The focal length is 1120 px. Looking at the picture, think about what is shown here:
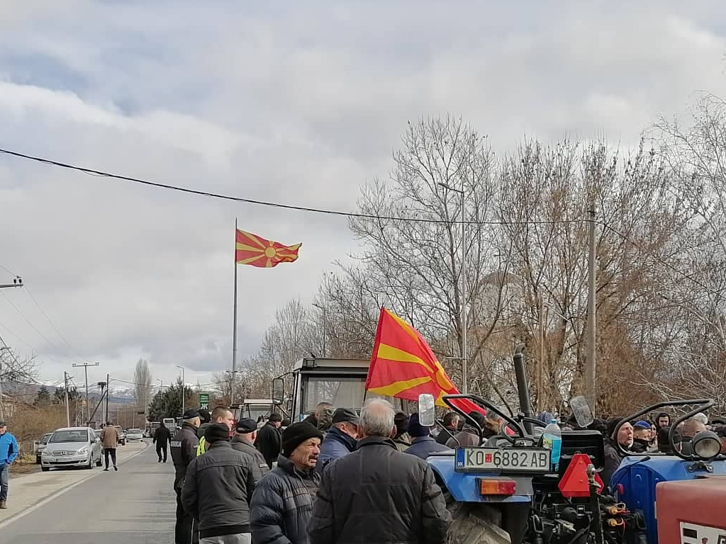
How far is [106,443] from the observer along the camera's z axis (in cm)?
4014

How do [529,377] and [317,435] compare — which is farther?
[529,377]

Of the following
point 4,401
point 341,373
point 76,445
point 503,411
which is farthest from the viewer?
point 4,401

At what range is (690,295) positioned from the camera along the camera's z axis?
27.3 metres

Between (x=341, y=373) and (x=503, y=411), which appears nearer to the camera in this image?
(x=503, y=411)

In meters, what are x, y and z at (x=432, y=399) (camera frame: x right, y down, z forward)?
(0.57, 1.06, 9.24)

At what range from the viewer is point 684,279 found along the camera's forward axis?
28.2m

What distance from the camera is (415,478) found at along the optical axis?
5739 millimetres

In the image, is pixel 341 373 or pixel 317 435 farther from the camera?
pixel 341 373

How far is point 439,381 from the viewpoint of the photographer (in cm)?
1006

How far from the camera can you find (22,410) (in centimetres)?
6672

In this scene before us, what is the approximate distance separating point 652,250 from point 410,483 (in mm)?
26321

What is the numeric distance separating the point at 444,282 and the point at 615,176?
584cm

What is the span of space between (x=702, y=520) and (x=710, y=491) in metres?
0.10

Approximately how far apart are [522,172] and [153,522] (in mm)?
17575

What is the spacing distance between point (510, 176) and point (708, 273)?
830cm

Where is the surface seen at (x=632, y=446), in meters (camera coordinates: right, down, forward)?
(2.45, 1.59, 10.01)

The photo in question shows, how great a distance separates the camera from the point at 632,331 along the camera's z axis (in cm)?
3110

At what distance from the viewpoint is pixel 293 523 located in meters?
7.17

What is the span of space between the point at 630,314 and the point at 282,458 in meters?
24.8

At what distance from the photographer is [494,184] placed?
33106 mm

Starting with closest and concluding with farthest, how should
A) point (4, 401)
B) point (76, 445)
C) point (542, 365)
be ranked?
1. point (542, 365)
2. point (76, 445)
3. point (4, 401)

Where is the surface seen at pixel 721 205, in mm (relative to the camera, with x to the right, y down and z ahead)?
(8057, -1489, 25082)
